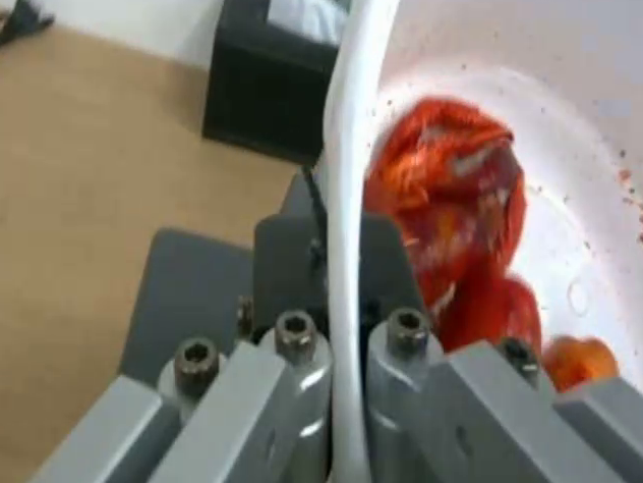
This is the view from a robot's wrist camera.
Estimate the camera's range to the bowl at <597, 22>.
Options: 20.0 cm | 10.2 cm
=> 20.0 cm
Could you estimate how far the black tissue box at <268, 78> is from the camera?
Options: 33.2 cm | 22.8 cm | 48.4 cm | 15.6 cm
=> 48.4 cm
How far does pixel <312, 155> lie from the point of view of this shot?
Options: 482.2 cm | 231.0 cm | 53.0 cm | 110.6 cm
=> 53.0 cm
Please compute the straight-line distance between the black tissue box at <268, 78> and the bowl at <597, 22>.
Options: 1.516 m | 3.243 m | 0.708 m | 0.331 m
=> 0.331 m
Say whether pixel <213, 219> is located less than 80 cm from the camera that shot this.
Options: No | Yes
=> Yes
